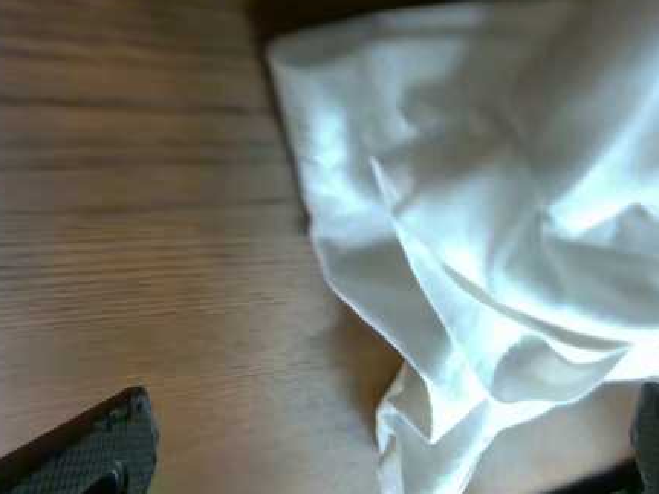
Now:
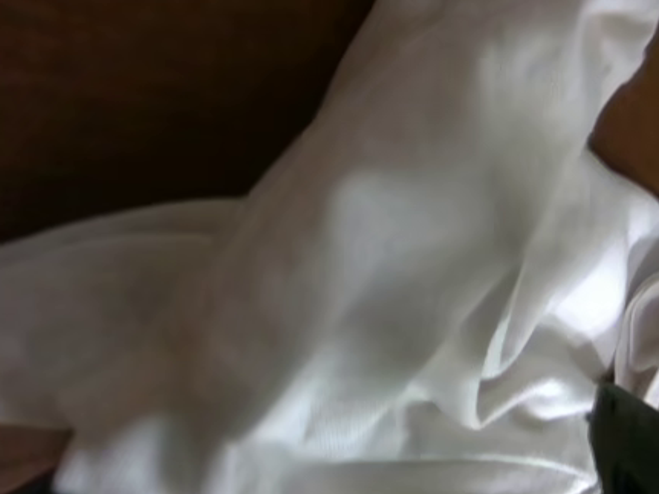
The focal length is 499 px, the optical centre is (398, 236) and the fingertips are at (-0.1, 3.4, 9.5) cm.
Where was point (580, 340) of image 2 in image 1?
out of view
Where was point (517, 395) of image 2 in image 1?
out of view
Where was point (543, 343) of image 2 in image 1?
out of view
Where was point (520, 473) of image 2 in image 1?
out of view
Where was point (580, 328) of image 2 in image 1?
out of view
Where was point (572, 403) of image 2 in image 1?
out of view
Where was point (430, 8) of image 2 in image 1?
out of view
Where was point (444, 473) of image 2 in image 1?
[641, 266]
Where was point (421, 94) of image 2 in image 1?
out of view
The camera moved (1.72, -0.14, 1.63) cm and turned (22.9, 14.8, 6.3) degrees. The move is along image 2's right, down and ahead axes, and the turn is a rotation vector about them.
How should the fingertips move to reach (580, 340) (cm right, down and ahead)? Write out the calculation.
Match in image 1: out of view, so can't triangulate
Depth ≈ 16.2 cm
Right of the camera = (x - centre x) * depth / focal length = (580 - 398) * 16.2 / 499 = 5.9 cm
Down from the camera = (y - centre y) * depth / focal length = (340 - 236) * 16.2 / 499 = 3.4 cm
Offset = (right, down, depth) - fingertips = (5.9, 3.4, 16.2) - (-0.1, 3.4, 9.5) = (6.0, 0.0, 6.7) cm
Would closing now pinch that exact spot? no
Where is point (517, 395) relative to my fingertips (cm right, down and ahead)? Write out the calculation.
Match in image 1: out of view, so can't triangulate
Depth ≈ 12.3 cm
Right of the camera = (x - centre x) * depth / focal length = (517 - 398) * 12.3 / 499 = 2.9 cm
Down from the camera = (y - centre y) * depth / focal length = (395 - 236) * 12.3 / 499 = 3.9 cm
Offset = (right, down, depth) - fingertips = (2.9, 3.9, 12.3) - (-0.1, 3.4, 9.5) = (3.0, 0.5, 2.8) cm
Would closing now pinch that exact spot? no
